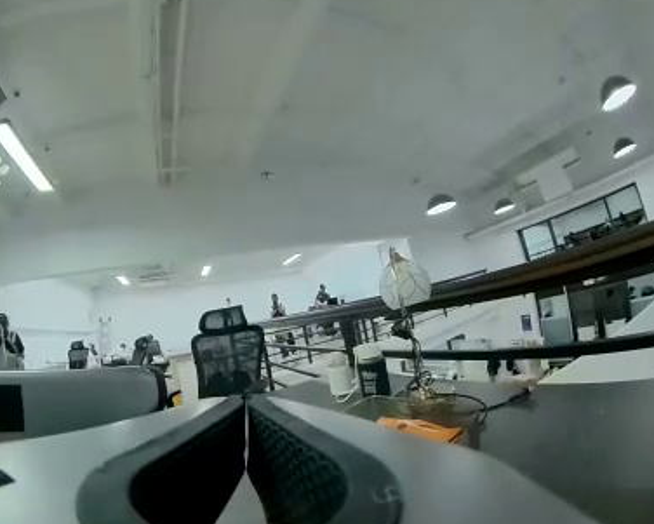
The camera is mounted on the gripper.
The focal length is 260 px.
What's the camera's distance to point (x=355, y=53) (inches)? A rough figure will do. roughly 101 in
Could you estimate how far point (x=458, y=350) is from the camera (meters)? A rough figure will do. roughly 0.86 m
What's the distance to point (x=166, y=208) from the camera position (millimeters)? roughly 3328 mm
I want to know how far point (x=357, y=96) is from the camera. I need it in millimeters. roughly 3193 mm
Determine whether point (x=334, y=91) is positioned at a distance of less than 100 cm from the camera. no
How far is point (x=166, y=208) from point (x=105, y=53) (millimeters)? roughly 2264 mm
